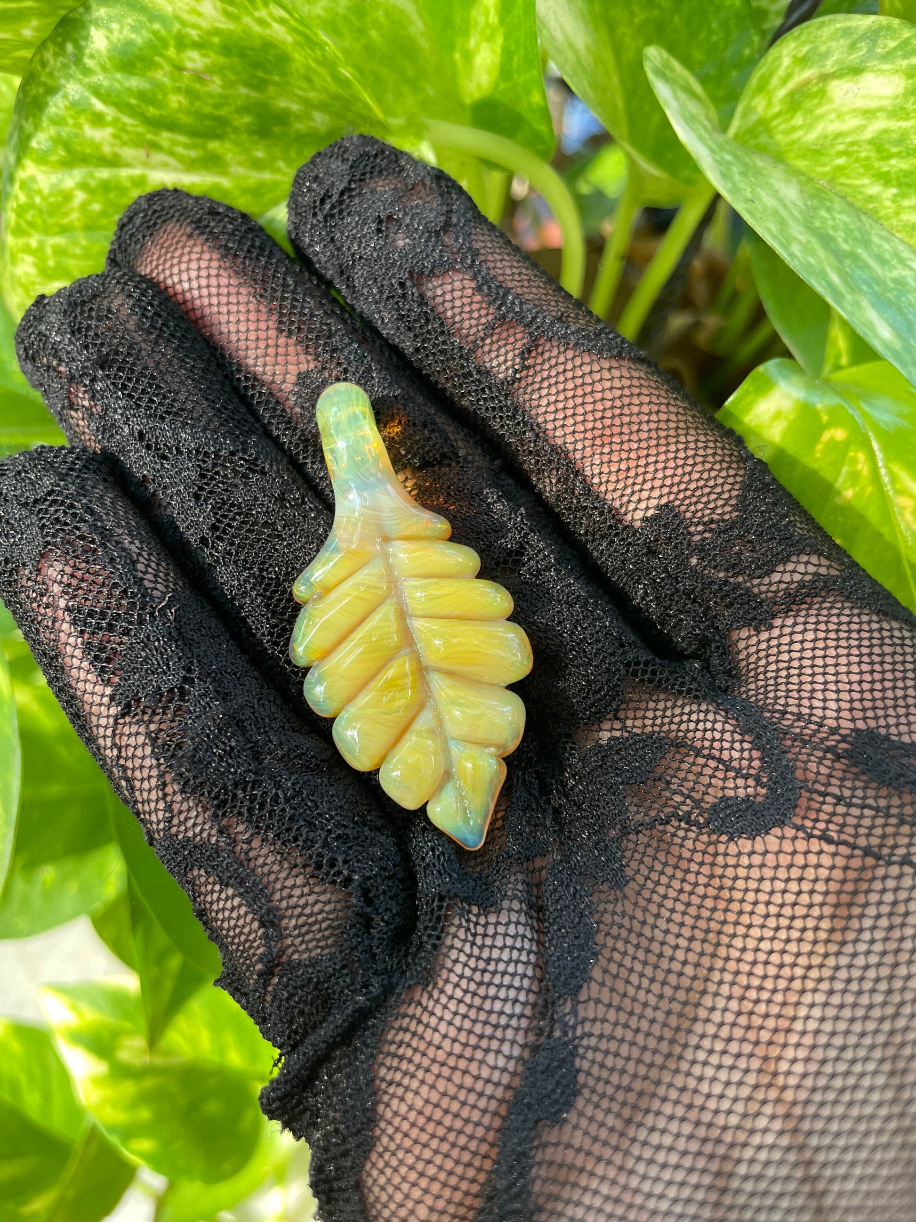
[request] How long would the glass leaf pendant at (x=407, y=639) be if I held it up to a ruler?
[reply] Roughly 5.1 centimetres at its longest.
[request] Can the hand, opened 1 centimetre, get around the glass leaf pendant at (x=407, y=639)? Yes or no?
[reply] No.
